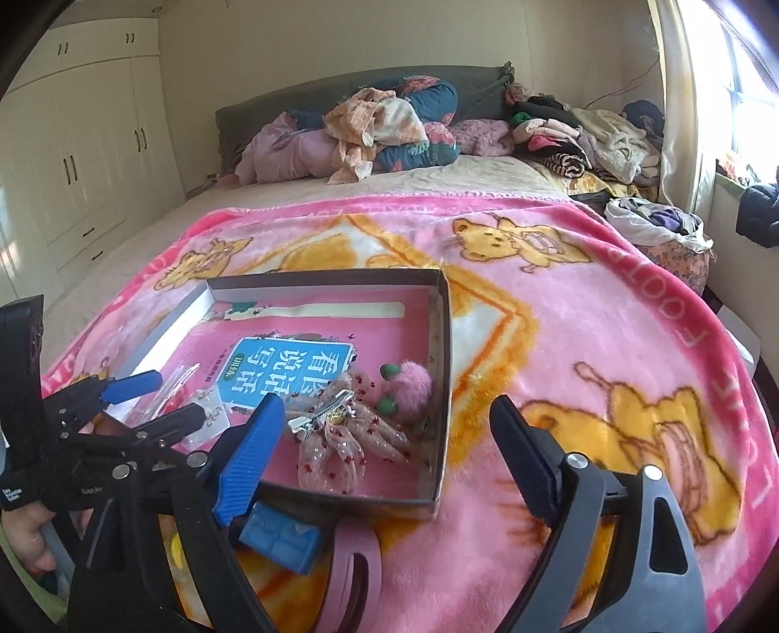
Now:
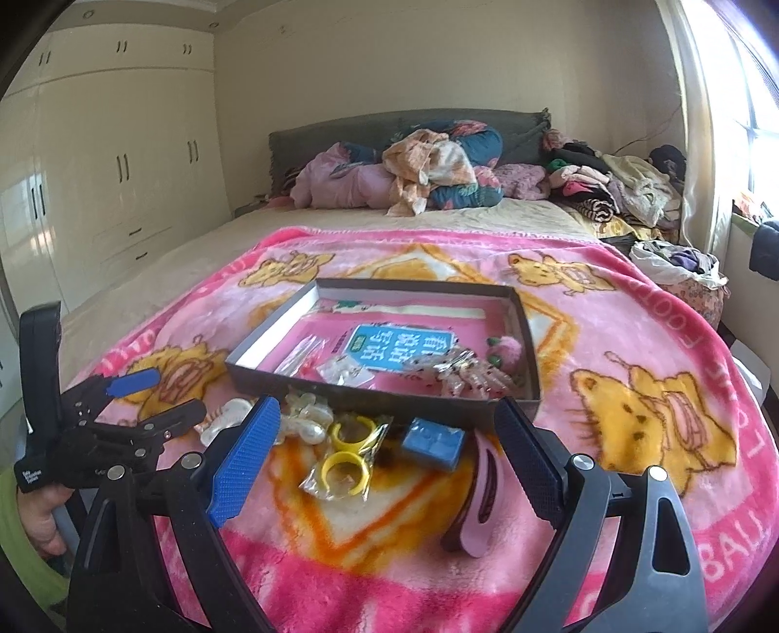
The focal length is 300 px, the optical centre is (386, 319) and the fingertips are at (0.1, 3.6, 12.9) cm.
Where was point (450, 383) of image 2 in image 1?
[308, 450]
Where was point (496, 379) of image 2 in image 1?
[383, 440]
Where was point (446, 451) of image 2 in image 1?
[292, 556]
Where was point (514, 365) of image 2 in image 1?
[418, 411]
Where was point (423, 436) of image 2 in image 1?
[264, 530]
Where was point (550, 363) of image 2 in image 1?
[487, 393]
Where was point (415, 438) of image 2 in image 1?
[254, 531]
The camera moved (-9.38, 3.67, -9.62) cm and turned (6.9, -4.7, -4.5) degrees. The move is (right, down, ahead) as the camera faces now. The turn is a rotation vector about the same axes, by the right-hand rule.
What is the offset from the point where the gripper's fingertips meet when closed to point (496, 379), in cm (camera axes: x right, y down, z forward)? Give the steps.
Same point in image 1: (383, 440)
Lens distortion: small
With the camera's turn undone = (383, 440) rotated by (-6.9, 4.7, 4.5) degrees = (397, 485)
Disparity in y = 485 - 379 = 106 px
Pixels from centre = 485 - 319 = 166 px
Depth = (focal length · move down - pixels from centre · move ahead) / disparity = (300 · 3.67 - 166 · (-9.62)) / 106 = (1101 - (-1596.92)) / 106 = 2697.92 / 106 = 25.5 cm
Right of the camera ≈ 10.0 cm
Down from the camera ≈ 5.4 cm
From the fingertips = (right, down, depth) - fingertips = (10.0, 5.4, 25.5) - (0.1, 3.6, 12.9) = (9.9, 1.8, 12.6) cm
Would the fingertips close on that exact spot? no
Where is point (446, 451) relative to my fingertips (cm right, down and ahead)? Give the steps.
Same point in image 1: (292, 556)
Lens distortion: too large to triangulate
Depth by eye ≈ 19.8 cm
Right of the camera ≈ 4.3 cm
Down from the camera ≈ 9.5 cm
From the fingertips = (right, down, depth) - fingertips = (4.3, 9.5, 19.8) - (0.1, 3.6, 12.9) = (4.2, 5.9, 6.9) cm
Would the fingertips close on that exact spot? no
